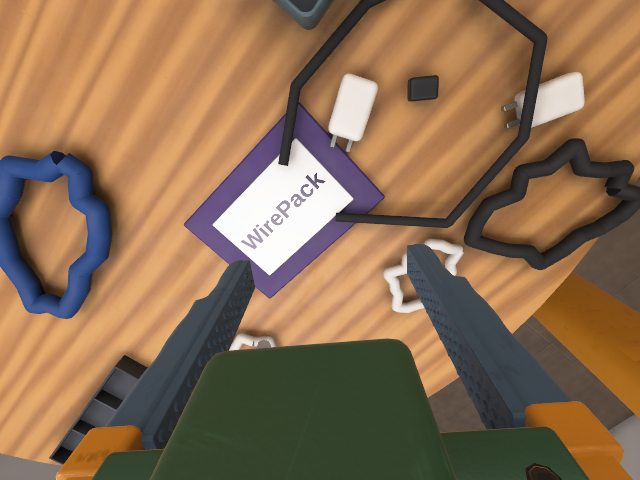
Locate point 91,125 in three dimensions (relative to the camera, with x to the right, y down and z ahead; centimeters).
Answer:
(-22.7, -11.4, 31.9)

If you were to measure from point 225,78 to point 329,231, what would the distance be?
7.10 inches

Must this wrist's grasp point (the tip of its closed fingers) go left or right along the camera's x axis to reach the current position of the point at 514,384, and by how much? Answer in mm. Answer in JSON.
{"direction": "right", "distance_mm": 41}

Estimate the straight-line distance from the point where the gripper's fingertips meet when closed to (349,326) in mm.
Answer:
252

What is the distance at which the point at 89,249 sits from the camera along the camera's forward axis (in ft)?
1.12

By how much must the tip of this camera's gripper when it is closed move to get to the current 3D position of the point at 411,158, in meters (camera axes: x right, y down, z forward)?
(0.088, -0.097, 0.157)

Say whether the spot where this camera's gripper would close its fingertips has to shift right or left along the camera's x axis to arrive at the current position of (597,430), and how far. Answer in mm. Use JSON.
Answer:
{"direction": "right", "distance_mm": 49}

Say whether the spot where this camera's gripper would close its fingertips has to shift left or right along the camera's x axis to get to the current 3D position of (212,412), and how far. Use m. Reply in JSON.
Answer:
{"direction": "left", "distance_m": 0.018}

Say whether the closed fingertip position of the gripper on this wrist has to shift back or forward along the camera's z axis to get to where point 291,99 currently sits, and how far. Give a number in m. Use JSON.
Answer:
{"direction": "forward", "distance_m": 0.126}

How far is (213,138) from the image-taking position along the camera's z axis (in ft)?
1.05

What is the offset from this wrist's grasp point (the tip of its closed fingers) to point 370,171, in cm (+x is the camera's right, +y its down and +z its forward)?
(4.7, -8.5, 16.2)

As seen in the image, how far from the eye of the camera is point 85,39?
29.2cm

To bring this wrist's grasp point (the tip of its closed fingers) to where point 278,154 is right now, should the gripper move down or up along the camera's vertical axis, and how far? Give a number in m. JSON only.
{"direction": "up", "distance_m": 0.100}

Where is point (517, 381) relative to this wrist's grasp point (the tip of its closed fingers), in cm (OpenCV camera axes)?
(4.2, 2.0, -9.2)

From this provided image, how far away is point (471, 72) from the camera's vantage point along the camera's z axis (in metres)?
0.30

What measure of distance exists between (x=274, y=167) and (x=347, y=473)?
311mm

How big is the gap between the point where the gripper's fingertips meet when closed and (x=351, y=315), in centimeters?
24.1

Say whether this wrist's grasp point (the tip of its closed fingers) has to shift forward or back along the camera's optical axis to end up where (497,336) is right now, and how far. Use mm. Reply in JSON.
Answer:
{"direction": "back", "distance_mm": 76}

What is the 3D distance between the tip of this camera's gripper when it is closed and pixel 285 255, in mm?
195

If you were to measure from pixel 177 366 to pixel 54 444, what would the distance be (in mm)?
598
